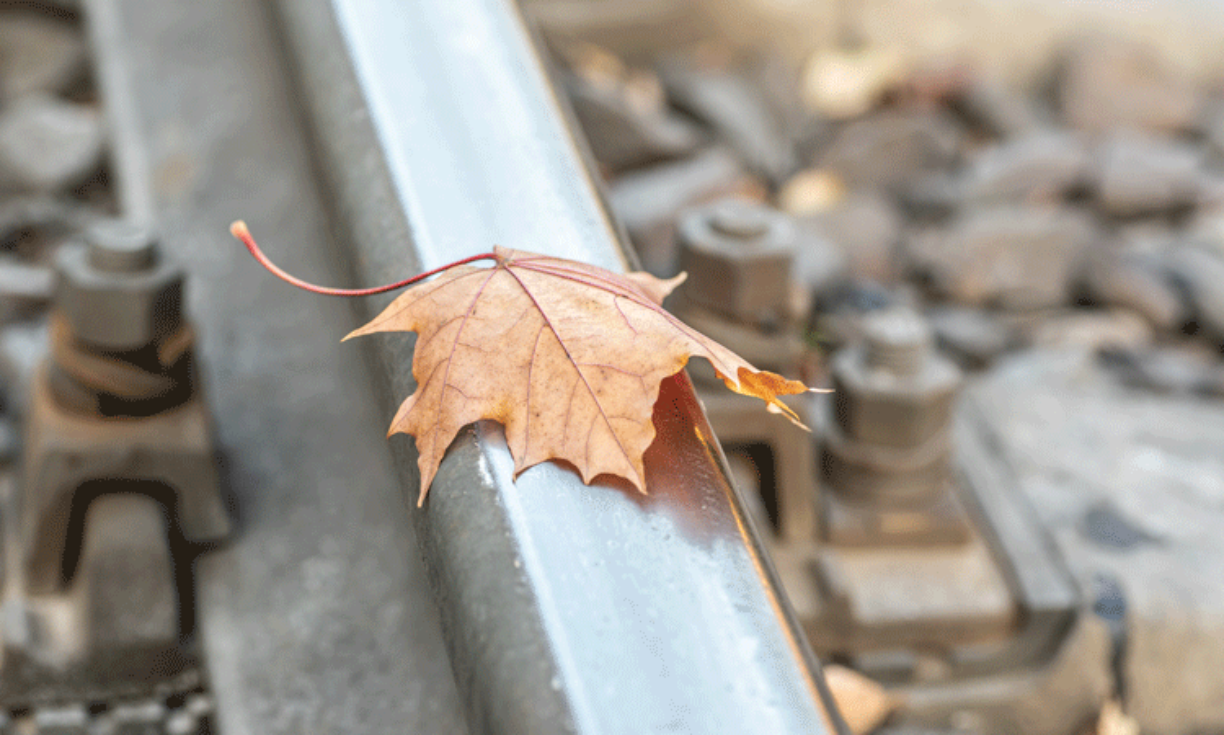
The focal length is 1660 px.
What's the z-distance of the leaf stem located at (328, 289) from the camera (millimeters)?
about 475 mm
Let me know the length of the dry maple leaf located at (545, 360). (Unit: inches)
about 6.4 in
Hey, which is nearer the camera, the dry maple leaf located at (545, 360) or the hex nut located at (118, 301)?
the dry maple leaf
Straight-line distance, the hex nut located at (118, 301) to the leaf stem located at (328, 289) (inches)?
about 5.1 in
